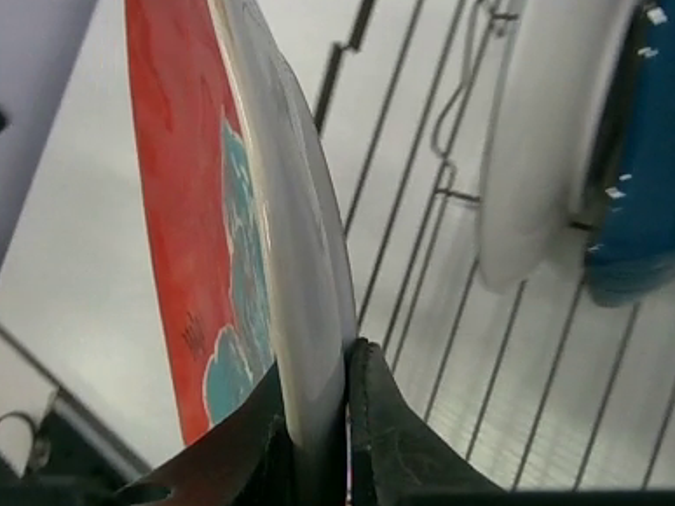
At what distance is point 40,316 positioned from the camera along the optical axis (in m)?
0.660

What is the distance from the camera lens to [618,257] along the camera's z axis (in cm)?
24.2

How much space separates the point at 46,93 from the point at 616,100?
63.3 cm

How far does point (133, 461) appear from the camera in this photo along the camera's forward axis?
1.836 ft

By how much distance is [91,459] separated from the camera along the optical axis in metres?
0.580

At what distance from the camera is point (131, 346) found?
1.905ft

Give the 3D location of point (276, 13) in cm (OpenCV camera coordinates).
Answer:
(-4.7, -18.5, 53.6)

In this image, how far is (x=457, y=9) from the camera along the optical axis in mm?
445

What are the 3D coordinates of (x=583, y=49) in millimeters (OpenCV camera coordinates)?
(80, -66, 223)

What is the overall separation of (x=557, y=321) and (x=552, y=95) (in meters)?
0.181

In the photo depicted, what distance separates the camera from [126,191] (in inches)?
24.07

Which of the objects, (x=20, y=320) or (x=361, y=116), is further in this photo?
(x=20, y=320)

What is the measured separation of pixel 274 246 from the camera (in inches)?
4.82

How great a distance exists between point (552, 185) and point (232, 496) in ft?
0.678

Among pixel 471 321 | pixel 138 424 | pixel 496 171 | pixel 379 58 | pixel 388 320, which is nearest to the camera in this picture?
pixel 496 171

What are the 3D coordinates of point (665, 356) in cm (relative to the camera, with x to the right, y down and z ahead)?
(16.5, 5.2, 34.1)

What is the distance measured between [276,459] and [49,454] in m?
0.603

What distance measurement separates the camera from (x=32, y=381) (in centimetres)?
65.4

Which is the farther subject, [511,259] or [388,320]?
[388,320]

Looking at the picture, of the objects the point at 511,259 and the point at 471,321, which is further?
the point at 471,321

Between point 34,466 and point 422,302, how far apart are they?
1.369 feet

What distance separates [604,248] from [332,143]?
0.274m

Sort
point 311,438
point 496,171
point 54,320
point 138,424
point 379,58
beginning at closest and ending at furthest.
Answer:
point 311,438
point 496,171
point 379,58
point 138,424
point 54,320
